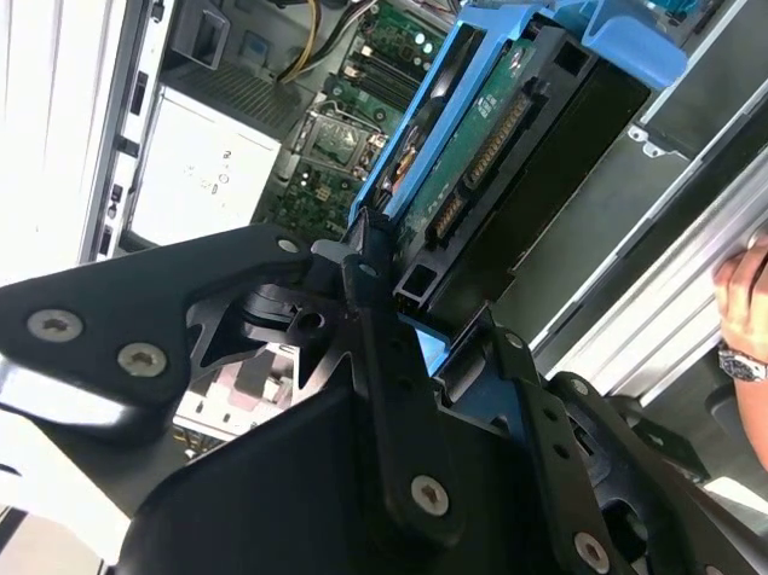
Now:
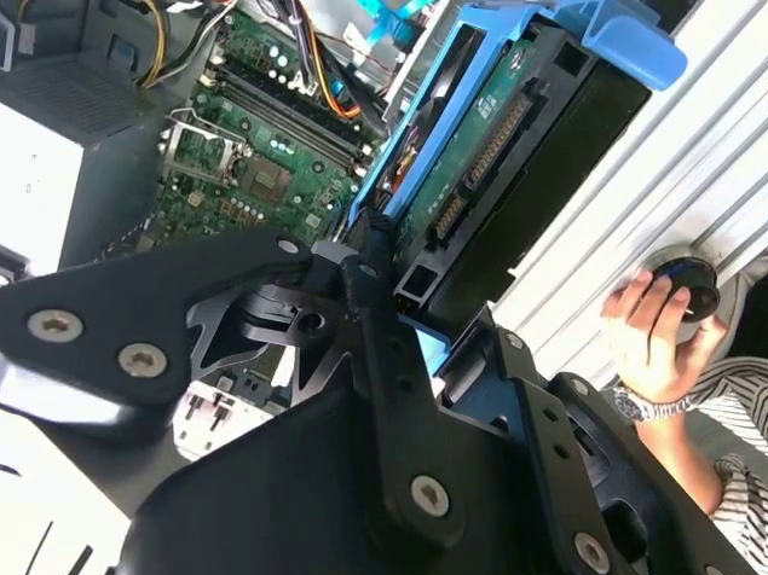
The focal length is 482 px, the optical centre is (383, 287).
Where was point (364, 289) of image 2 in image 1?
on the gripper
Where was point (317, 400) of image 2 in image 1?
on the gripper
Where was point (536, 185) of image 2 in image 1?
moved
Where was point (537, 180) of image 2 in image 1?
moved
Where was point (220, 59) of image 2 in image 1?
[369, 50]
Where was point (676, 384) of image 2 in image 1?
out of view
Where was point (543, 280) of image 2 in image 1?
hidden
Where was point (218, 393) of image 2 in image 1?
hidden
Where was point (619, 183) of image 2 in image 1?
hidden
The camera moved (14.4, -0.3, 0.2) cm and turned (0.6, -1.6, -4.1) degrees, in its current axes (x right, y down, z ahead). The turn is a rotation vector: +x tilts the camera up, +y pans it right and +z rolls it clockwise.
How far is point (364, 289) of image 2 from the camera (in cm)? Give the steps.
Match in image 1: it moves with the camera, so can't triangulate
Depth ~ 11.0 cm
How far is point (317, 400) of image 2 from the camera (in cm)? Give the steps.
Match in image 1: it moves with the camera, so can't triangulate
Depth ~ 8.0 cm
